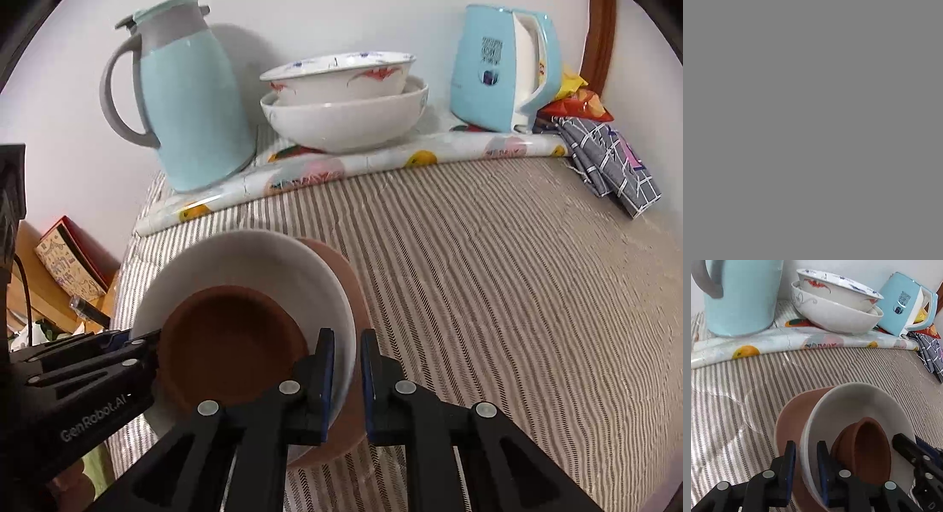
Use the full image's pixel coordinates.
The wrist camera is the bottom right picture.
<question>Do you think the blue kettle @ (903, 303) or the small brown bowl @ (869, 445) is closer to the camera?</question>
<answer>small brown bowl</answer>
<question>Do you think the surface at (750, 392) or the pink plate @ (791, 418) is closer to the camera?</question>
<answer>pink plate @ (791, 418)</answer>
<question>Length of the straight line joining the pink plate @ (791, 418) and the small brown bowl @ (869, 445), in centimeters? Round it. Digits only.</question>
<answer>8</answer>
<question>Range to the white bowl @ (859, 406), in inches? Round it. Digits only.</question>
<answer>6</answer>
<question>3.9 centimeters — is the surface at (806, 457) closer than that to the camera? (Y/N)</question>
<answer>N.</answer>
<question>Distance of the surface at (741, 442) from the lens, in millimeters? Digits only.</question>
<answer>138</answer>
